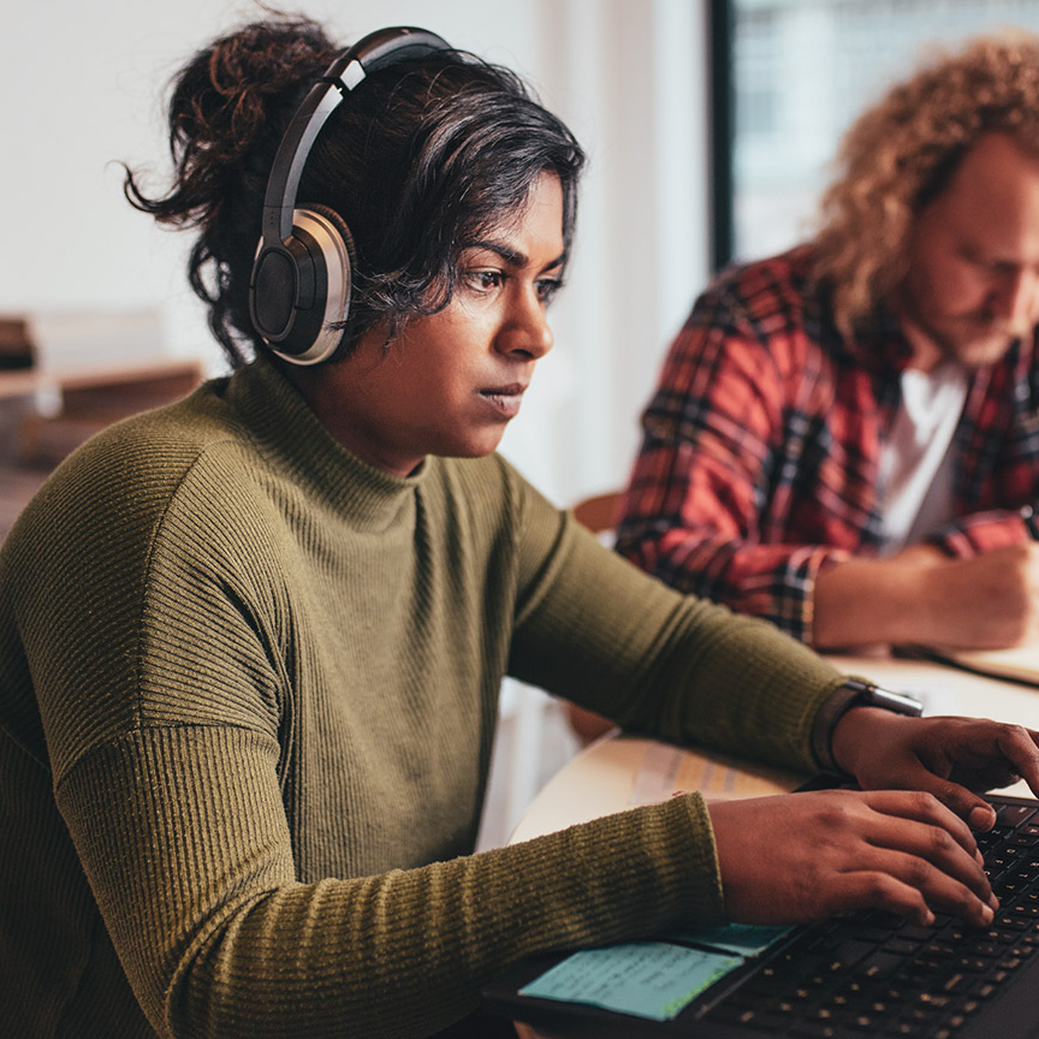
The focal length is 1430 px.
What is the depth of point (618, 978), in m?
0.69
